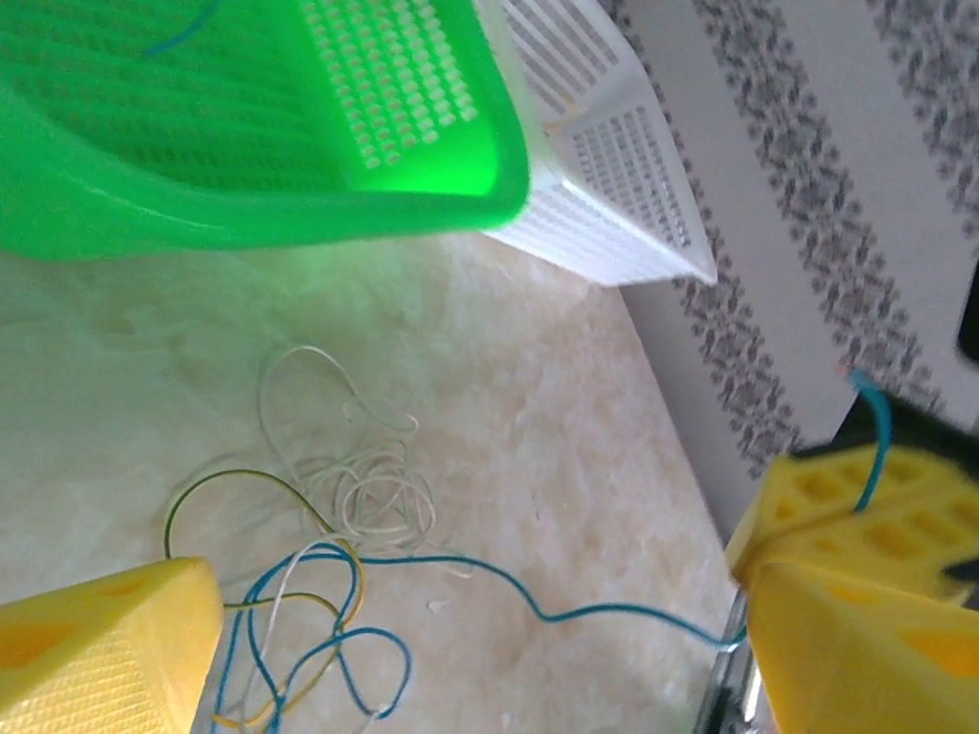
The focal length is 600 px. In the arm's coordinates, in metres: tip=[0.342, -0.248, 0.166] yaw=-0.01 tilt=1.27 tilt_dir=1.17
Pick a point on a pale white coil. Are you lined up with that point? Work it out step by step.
Pale white coil: at (375, 496)
Going straight down, the gripper lands at: (77, 681)
Offset right in the picture ≈ 0.099 m
Offset up in the picture ≈ 0.091 m
Picture right, in the arm's axes = (cos(yaw), sin(yaw)) = (cos(-0.01), sin(-0.01)) = (1.000, -0.010)
Picture up, in the arm's axes = (-sin(yaw), cos(yaw)) = (0.010, 1.000)
Move = offset right × picture right + offset up × picture up = 0.099 × (1.000, -0.010) + 0.091 × (0.010, 1.000) = (0.100, 0.090) m
Target = tip + move = (0.342, -0.248) + (0.100, 0.090) = (0.442, -0.158) m
Length of the move = √(0.100² + 0.090²) = 0.135 m
Lined up (within 0.02 m)? 0.135 ≥ 0.02, so no
